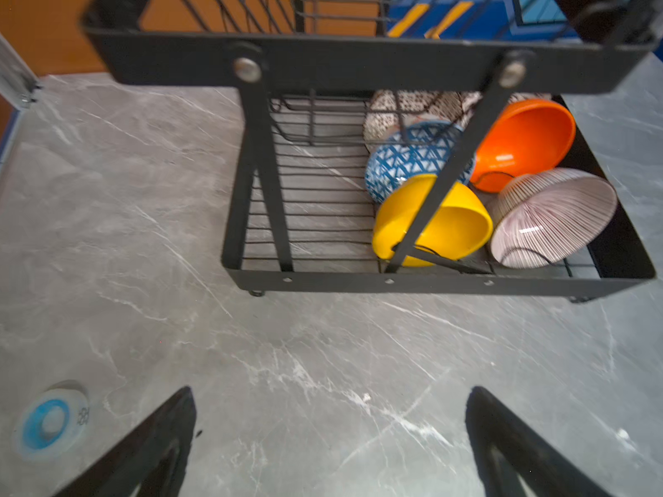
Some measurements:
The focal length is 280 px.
What is the depth value of the spot at pixel (117, 115) (m)? Just the number.
0.413
What is the depth value of the spot at pixel (532, 307) (m)? Just the number.
0.317
What is the depth value of the spot at pixel (135, 352) (m)? Just the number.
0.279
What is the depth value of the spot at pixel (278, 323) (m)? Just the number.
0.297
What is the depth value of the spot at pixel (626, 359) (m)? Just the number.
0.296
What is the depth value of the spot at pixel (386, 69) (m)? Just the number.
0.101
